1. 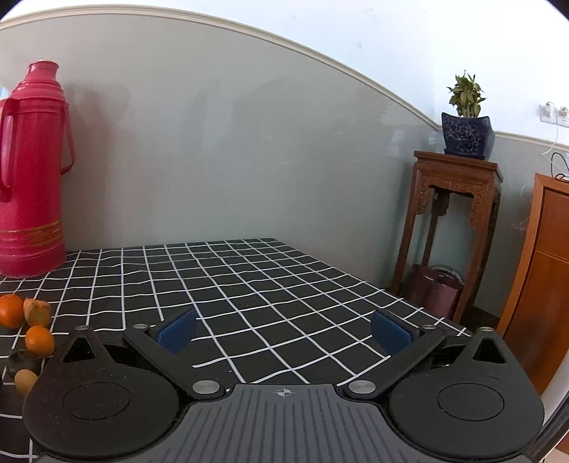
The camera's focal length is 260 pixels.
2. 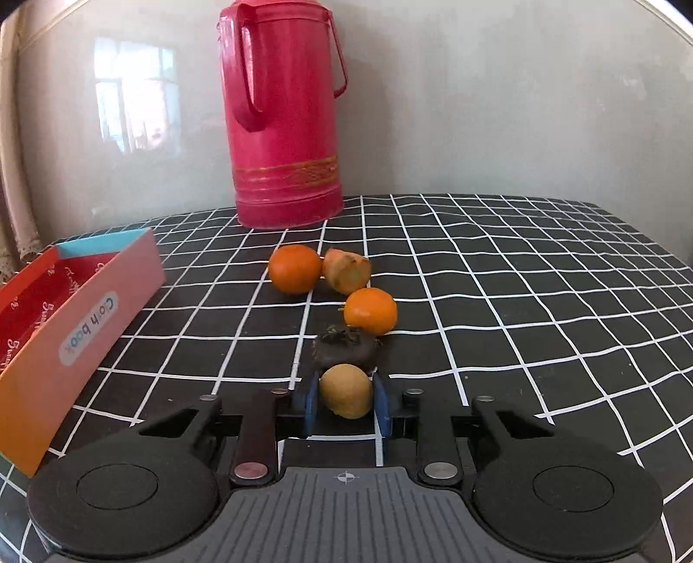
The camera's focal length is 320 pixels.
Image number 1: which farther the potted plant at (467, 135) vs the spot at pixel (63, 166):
The potted plant at (467, 135).
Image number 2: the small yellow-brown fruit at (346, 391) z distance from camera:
12.1 cm.
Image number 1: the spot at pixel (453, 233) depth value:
103.0 cm.
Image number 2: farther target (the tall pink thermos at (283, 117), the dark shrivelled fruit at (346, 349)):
The tall pink thermos.
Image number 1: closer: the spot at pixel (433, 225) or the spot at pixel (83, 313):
The spot at pixel (83, 313).
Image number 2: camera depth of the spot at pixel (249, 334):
21.6 cm.
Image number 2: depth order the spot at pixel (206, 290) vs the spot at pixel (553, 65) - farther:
The spot at pixel (553, 65).
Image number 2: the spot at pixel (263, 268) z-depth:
29.8 cm.
